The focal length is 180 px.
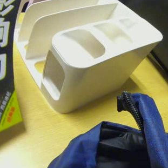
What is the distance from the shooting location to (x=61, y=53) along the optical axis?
275mm

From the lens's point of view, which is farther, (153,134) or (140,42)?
(140,42)

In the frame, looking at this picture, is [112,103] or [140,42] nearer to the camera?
[140,42]

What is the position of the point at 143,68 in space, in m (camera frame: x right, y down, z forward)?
(0.196, -0.061, 0.555)

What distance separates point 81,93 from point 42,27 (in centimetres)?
19.2

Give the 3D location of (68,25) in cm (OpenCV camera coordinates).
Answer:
(-5.3, -15.7, 40.9)

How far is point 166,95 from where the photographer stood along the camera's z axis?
488mm

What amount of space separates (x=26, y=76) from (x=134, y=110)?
0.323 metres

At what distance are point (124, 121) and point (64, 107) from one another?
14.7 centimetres

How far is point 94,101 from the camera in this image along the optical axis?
416 millimetres

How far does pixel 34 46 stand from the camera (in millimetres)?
402

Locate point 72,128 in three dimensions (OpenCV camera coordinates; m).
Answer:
(-0.028, 0.101, 0.354)

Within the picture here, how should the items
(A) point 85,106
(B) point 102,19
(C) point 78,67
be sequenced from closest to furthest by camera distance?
(C) point 78,67, (A) point 85,106, (B) point 102,19

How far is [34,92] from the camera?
0.381 metres

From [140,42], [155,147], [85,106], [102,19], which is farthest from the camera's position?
[102,19]

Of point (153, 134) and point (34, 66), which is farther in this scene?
point (34, 66)

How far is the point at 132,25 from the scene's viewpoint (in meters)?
0.405

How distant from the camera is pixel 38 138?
325 millimetres

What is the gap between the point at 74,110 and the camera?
0.385 metres

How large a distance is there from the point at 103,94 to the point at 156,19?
0.338 meters

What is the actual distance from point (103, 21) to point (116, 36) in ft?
0.155

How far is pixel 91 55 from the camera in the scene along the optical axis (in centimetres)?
34.1

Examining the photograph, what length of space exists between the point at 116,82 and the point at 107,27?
0.495 ft
